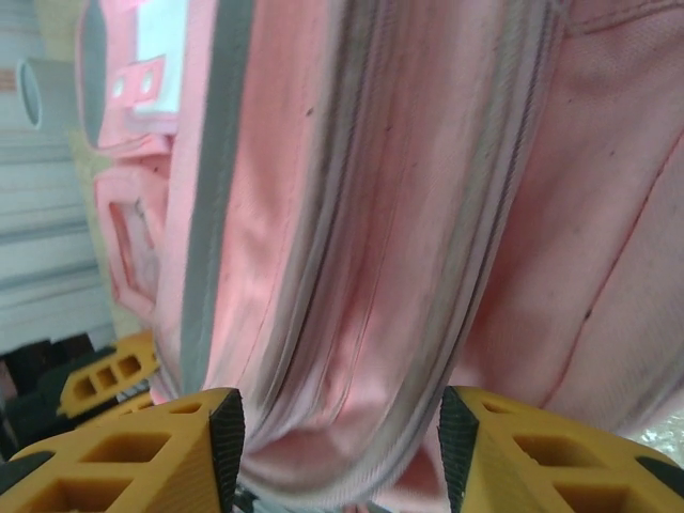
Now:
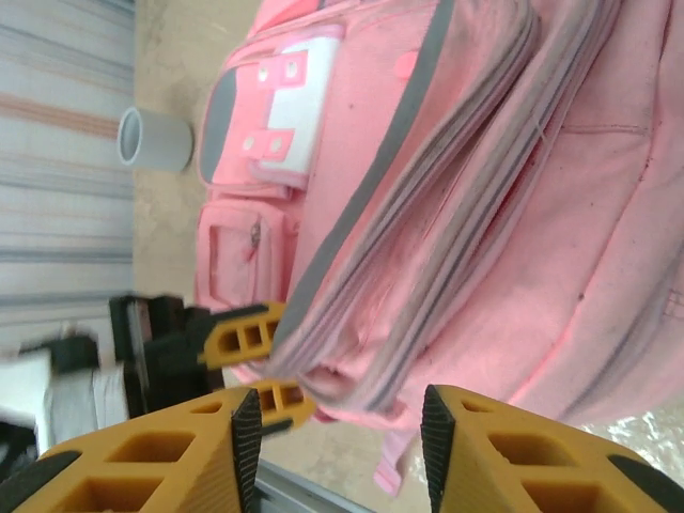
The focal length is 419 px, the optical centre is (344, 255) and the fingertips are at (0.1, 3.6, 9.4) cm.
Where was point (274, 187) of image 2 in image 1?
[153, 139]
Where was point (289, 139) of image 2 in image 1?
[159, 70]
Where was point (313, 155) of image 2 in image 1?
[182, 85]
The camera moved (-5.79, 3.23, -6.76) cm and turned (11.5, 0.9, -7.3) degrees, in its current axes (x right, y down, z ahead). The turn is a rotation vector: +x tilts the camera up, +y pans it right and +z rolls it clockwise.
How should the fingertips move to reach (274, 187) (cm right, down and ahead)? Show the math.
Same point in image 1: (153, 139)
Lens distortion: small
With the camera's turn undone = (153, 139) rotated by (-11.5, -0.9, 7.3) degrees = (163, 203)
Shift in x = 163 - 274 = -111 px
Pixels from centre = 163 - 344 = -181 px
Depth = (focal length × move right - pixels from centre × move ahead) / shift = (419 × (-5.79) - (-181) × (-6.76)) / (-111) = (-2426.01 - 1223.56) / (-111) = -3649.57 / (-111) = 32.9 cm
Right of the camera = (x - centre x) × depth / focal length = (274 - 344) × 32.9 / 419 = -5.5 cm
Down from the camera = (y - centre y) × depth / focal length = (187 - 255) × 32.9 / 419 = -5.3 cm
From the fingertips = (right, down, depth) - fingertips = (-5.5, -5.3, 32.9) - (0.1, 3.6, 9.4) = (-5.6, -8.9, 23.5) cm
Between the fingers? no
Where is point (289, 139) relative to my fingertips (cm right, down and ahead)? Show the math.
Same point in image 1: (159, 70)
Lens distortion: small
With the camera's turn undone = (159, 70) rotated by (-11.5, -0.9, 7.3) degrees = (183, 142)
Shift in x = 183 - 289 = -106 px
Pixels from centre = 183 - 344 = -161 px
Depth = (focal length × move right - pixels from centre × move ahead) / shift = (419 × (-5.79) - (-161) × (-6.76)) / (-106) = (-2426.01 - 1088.36) / (-106) = -3514.37 / (-106) = 33.2 cm
Right of the camera = (x - centre x) × depth / focal length = (289 - 344) × 33.2 / 419 = -4.4 cm
Down from the camera = (y - centre y) × depth / focal length = (139 - 255) × 33.2 / 419 = -9.2 cm
From the fingertips = (right, down, depth) - fingertips = (-4.4, -9.2, 33.2) - (0.1, 3.6, 9.4) = (-4.5, -12.8, 23.8) cm
Between the fingers? no
